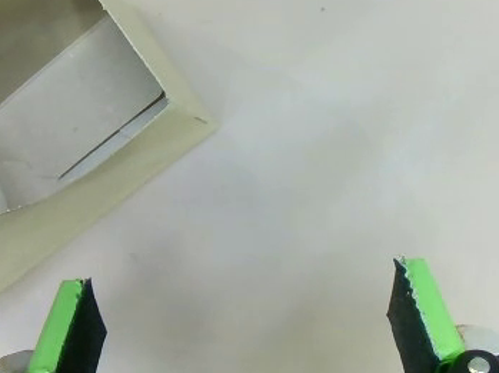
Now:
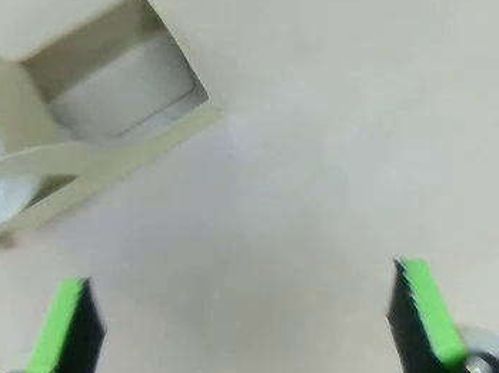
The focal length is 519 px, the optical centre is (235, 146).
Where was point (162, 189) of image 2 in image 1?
[130, 253]
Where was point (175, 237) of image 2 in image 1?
[157, 325]
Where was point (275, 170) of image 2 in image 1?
[303, 210]
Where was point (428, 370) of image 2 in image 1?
on the gripper
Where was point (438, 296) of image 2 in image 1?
on the gripper
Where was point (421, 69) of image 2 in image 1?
out of view
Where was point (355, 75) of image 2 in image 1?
[413, 46]
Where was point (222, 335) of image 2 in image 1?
out of view
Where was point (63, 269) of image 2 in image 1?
hidden
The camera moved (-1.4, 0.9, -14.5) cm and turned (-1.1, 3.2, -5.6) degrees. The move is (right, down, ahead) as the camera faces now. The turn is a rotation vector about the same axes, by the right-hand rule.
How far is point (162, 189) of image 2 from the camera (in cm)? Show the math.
In image 1: (130, 253)
Lens distortion: small
Corrected for the turn = (130, 253) rotated by (1.1, -3.2, 5.6) degrees = (90, 232)
Parallax in x = 90 - 162 = -72 px
Pixels from centre = 90 - 235 = -145 px
Depth = (focal length * move right - pixels from centre * move ahead) / parallax = (519 * (-1.4) - (-145) * (-14.5)) / (-72) = (-726.6 - 2102.5) / (-72) = -2829.1 / (-72) = 39.3 cm
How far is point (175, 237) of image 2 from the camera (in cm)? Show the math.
In image 1: (157, 325)
Lens distortion: too large to triangulate
Depth by eye ~ 38.7 cm
